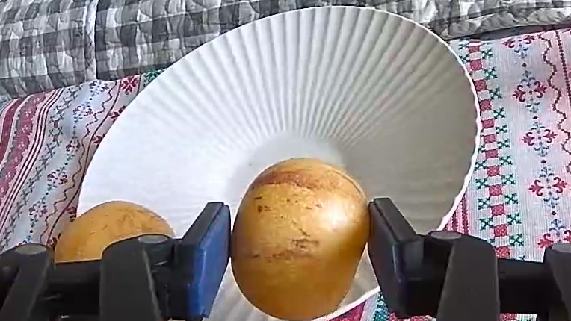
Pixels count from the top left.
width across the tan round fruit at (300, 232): 3.2cm
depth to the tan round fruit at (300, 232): 12.5cm
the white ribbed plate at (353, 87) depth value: 30.4cm
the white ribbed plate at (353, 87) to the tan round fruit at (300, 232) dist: 18.5cm
